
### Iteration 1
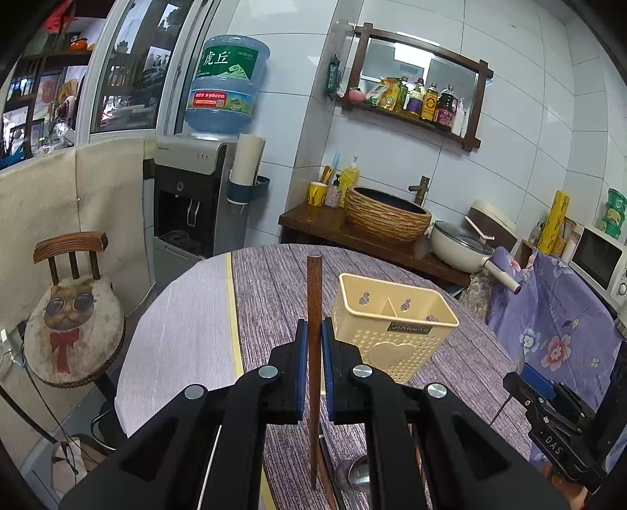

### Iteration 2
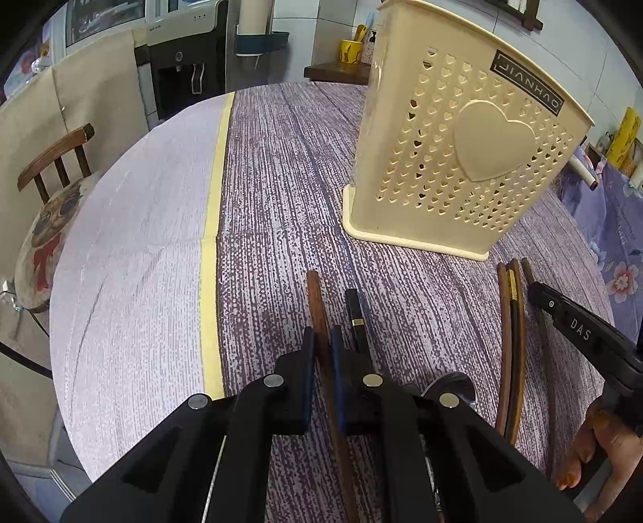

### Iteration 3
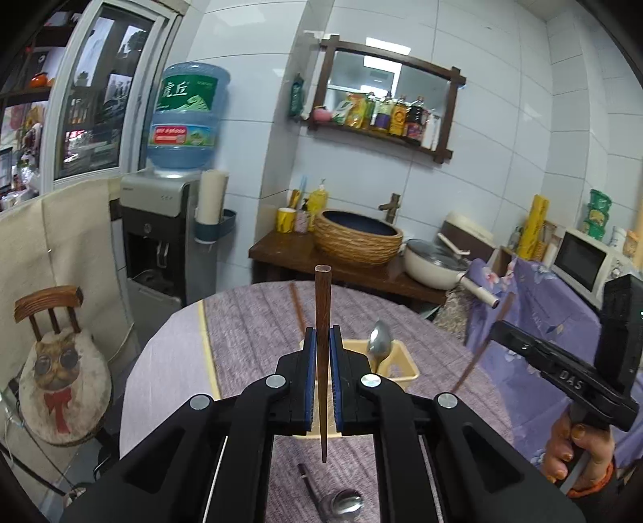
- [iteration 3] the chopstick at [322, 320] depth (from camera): 4.6 inches
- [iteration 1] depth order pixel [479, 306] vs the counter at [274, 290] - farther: pixel [479, 306]
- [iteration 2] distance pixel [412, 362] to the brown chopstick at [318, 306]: 2.5 inches
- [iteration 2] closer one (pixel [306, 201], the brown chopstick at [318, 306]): the brown chopstick at [318, 306]
